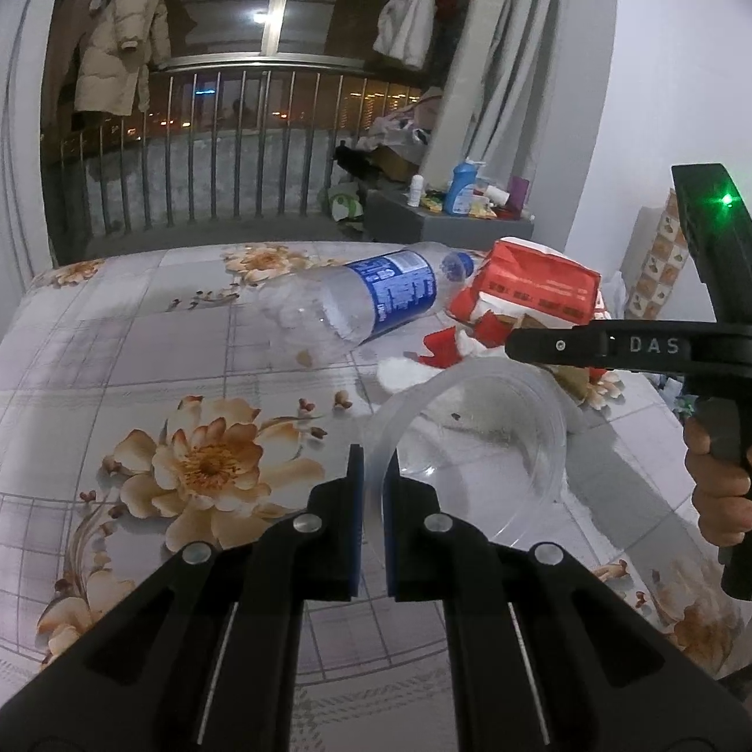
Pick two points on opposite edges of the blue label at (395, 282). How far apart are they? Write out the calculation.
Actual size ≈ 5.5 cm
Edges: (385, 255), (409, 320)
Apparent size = √((409 − 385)² + (320 − 255)²) = 69 px
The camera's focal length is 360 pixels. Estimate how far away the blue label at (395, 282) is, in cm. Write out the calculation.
Depth = focal length × actual size ÷ apparent size = 360 × 5.5 ÷ 69 = 28.7 cm
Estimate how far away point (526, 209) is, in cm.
123.7
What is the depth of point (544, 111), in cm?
106.6
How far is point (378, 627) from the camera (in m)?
0.13
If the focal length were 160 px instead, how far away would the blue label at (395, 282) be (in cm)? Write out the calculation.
Depth = focal length × actual size ÷ apparent size = 160 × 5.5 ÷ 69 = 12.8 cm
